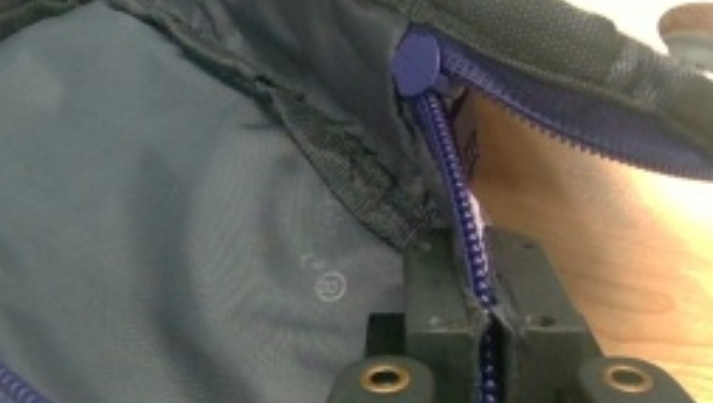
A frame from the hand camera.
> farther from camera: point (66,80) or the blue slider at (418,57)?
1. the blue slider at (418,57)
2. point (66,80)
2. point (66,80)
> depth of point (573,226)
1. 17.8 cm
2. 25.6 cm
1. 17.8 cm
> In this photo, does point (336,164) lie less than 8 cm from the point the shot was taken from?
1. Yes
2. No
2. No
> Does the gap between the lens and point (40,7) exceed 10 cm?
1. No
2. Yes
2. Yes
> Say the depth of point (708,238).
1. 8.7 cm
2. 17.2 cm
2. 17.2 cm
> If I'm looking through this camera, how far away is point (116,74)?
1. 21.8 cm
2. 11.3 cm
1. 21.8 cm
